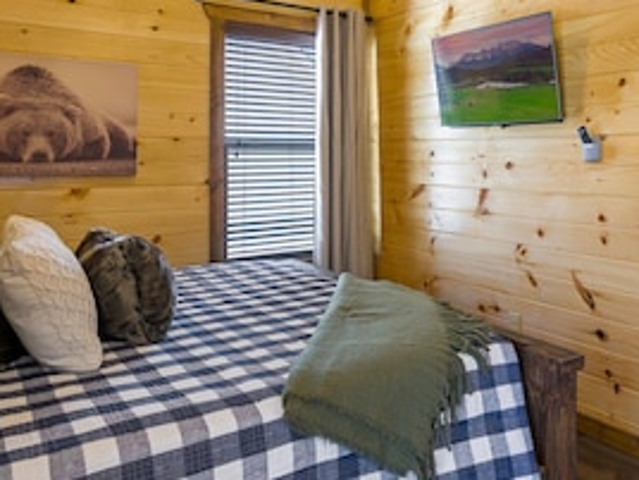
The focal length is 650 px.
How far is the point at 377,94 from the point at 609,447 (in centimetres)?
244

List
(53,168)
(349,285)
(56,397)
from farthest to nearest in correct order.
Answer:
1. (53,168)
2. (349,285)
3. (56,397)

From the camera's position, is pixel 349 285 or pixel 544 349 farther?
pixel 349 285

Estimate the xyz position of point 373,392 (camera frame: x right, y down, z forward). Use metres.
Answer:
(0.14, 0.35, 1.55)

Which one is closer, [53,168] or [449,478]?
[449,478]

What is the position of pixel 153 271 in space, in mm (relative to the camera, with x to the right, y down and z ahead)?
(-471, 82, 2122)

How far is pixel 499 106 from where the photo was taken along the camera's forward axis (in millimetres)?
2988

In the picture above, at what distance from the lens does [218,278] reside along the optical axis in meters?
2.95

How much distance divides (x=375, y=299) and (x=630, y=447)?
1.36m

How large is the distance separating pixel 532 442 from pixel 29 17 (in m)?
2.95

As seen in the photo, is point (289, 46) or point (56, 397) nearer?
point (56, 397)

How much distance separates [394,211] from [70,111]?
181 centimetres

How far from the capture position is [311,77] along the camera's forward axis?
13.1 ft

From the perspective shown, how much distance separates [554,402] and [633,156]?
3.96 feet

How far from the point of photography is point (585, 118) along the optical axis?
2.60 m

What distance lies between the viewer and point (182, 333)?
2.14 m

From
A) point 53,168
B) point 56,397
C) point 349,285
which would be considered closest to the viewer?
point 56,397

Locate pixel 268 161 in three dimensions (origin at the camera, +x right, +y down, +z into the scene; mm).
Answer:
(-264, -479, 3943)

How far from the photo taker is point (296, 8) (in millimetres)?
3832

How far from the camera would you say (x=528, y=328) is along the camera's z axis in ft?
9.95

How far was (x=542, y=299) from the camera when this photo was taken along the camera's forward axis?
2.93 meters

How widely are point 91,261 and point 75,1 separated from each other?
1.85 metres

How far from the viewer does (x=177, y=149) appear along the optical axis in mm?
3661
